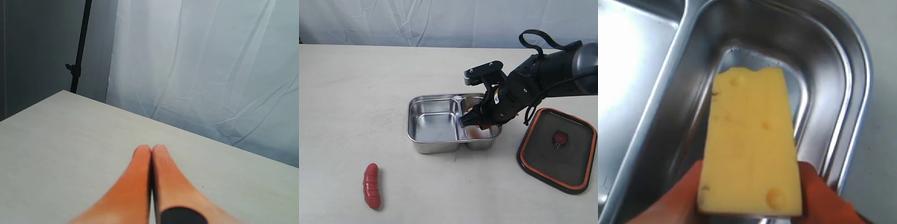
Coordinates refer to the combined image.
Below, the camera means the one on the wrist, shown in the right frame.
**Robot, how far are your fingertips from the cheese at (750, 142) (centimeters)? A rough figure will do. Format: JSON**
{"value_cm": 3}

